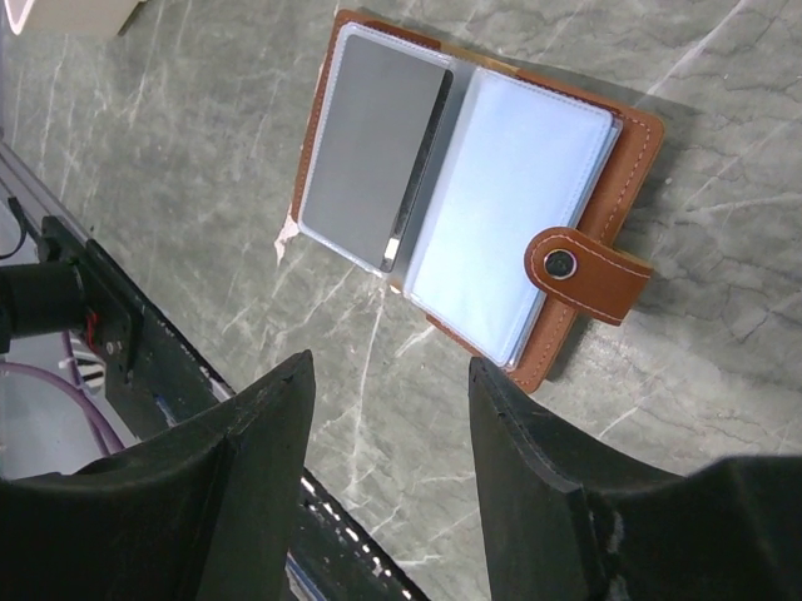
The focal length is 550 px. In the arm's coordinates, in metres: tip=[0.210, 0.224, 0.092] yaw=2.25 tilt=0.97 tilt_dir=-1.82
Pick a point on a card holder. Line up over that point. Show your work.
Card holder: at (585, 278)
Going straight down, the gripper lands at: (514, 329)
Error right in the picture ~ 0.032 m
Error up in the picture ~ 0.022 m
Picture right, in the arm's axes = (cos(yaw), sin(yaw)) = (cos(2.25), sin(2.25)) = (-0.628, 0.778)
Picture up, in the arm's axes = (-sin(yaw), cos(yaw)) = (-0.778, -0.628)
Move = error right * picture right + error up * picture up = 0.032 * (-0.628, 0.778) + 0.022 * (-0.778, -0.628) = (-0.037, 0.011) m
Goal = tip + move = (0.210, 0.224) + (-0.037, 0.011) = (0.173, 0.235) m
Length of the move = sqrt((-0.037)**2 + 0.011**2) = 0.039 m
Lined up to begin with (within 0.02 m)? 0.039 >= 0.02, so no
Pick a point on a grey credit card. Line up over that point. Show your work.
Grey credit card: at (390, 87)
Going straight down, the gripper lands at: (514, 329)
Error right in the picture ~ -0.055 m
Error up in the picture ~ 0.092 m
Picture right, in the arm's axes = (cos(yaw), sin(yaw)) = (cos(2.25), sin(2.25)) = (-0.628, 0.778)
Picture up, in the arm's axes = (-sin(yaw), cos(yaw)) = (-0.778, -0.628)
Move = error right * picture right + error up * picture up = -0.055 * (-0.628, 0.778) + 0.092 * (-0.778, -0.628) = (-0.037, -0.101) m
Goal = tip + move = (0.210, 0.224) + (-0.037, -0.101) = (0.173, 0.123) m
Length of the move = sqrt((-0.037)**2 + (-0.101)**2) = 0.108 m
Lined up to begin with (within 0.02 m)? 0.108 >= 0.02, so no
